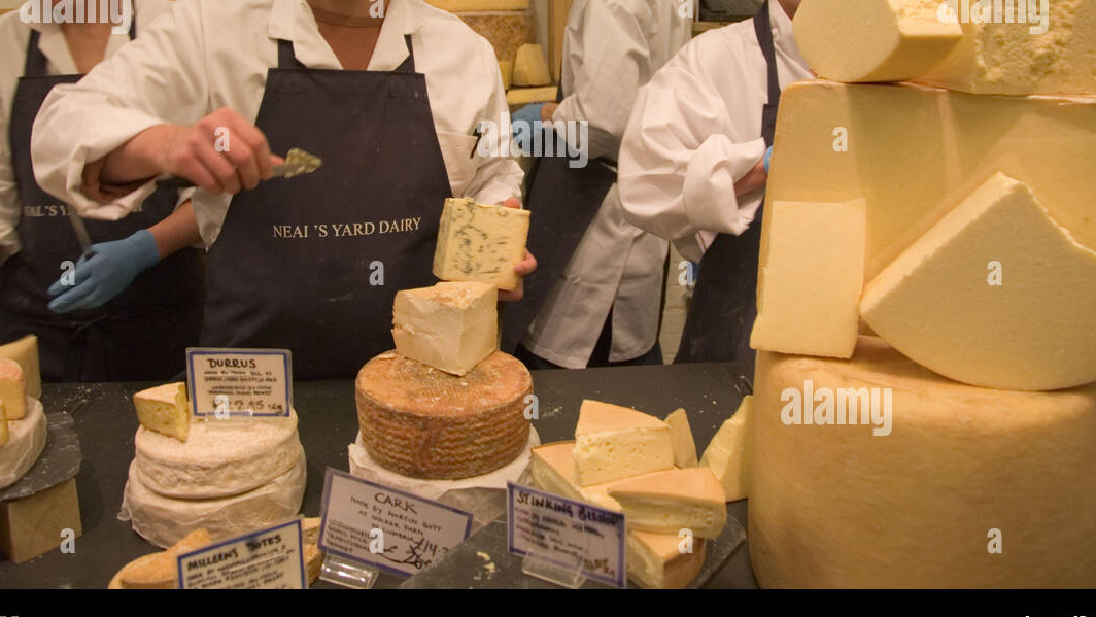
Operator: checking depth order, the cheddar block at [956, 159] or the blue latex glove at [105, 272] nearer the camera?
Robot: It looks like the cheddar block is nearer.
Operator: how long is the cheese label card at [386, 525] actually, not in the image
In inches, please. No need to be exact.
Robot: Probably 6 in.
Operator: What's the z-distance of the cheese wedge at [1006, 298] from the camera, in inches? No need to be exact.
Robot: Somewhere near 39 in.
